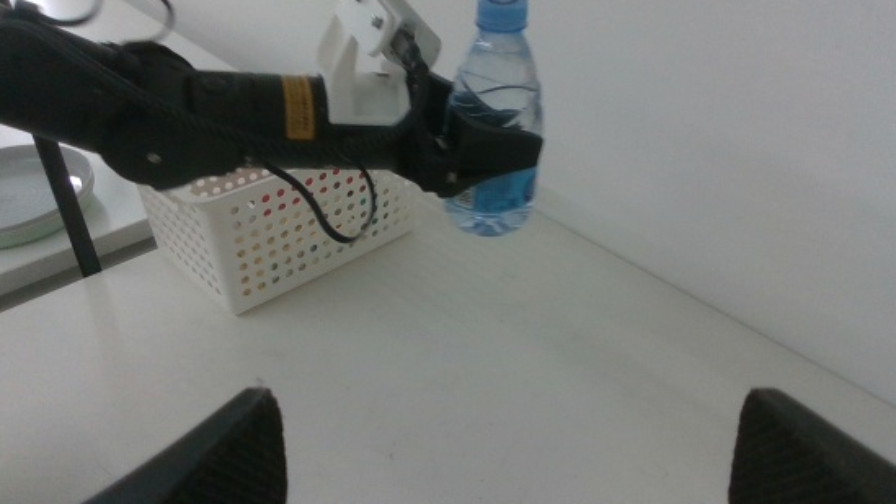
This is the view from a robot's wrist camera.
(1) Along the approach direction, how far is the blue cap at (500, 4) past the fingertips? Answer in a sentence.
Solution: Measured along the approach axis, the fingertips are short of the blue cap at (500, 4) by 0.352 meters.
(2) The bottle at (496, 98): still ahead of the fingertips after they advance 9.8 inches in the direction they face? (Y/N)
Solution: Y.
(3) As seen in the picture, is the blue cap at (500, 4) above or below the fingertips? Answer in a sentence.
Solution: The blue cap at (500, 4) appears above the fingertips in the picture.
